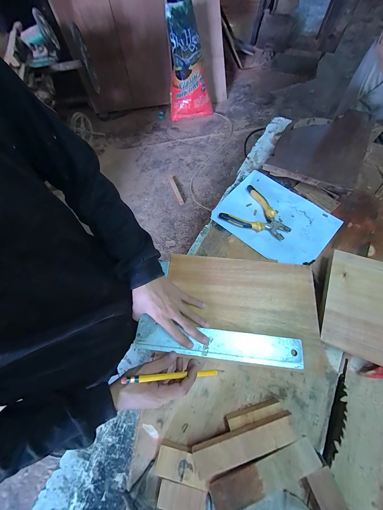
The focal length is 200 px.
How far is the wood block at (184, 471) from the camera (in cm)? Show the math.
Endpoints: (155, 469), (207, 485)
Real size: about 9.3 cm
Size in pixels = sqrt((207 - 155)^2 + (485 - 469)^2) = 54 px
Distance from the camera = focal length * real size / size in pixels = 200 * 9.3 / 54 = 34.4 cm
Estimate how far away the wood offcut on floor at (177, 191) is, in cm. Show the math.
Endpoints: (170, 177), (182, 204)
Real size: about 23.0 cm
Size in pixels = sqrt((182 - 170)^2 + (204 - 177)^2) = 30 px
Distance from the camera = focal length * real size / size in pixels = 200 * 23.0 / 30 = 153.3 cm
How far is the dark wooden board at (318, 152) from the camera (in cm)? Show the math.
Endpoints: (281, 133), (364, 157)
Real size: about 24.4 cm
Size in pixels = sqrt((364 - 281)^2 + (157 - 133)^2) = 86 px
Distance from the camera = focal length * real size / size in pixels = 200 * 24.4 / 86 = 56.7 cm
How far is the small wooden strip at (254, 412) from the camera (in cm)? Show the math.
Endpoints: (225, 424), (280, 402)
Real size: about 10.8 cm
Size in pixels = sqrt((280 - 225)^2 + (424 - 402)^2) = 59 px
Distance from the camera = focal length * real size / size in pixels = 200 * 10.8 / 59 = 36.6 cm
